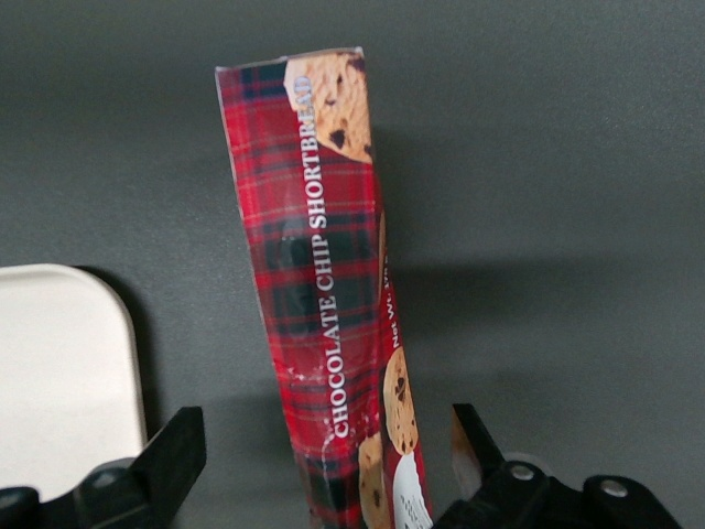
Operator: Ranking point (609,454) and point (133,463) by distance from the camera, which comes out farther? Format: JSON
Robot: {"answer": "point (609,454)"}
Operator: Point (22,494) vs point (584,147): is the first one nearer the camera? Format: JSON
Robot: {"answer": true}
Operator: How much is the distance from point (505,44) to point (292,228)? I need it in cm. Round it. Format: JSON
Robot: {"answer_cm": 17}
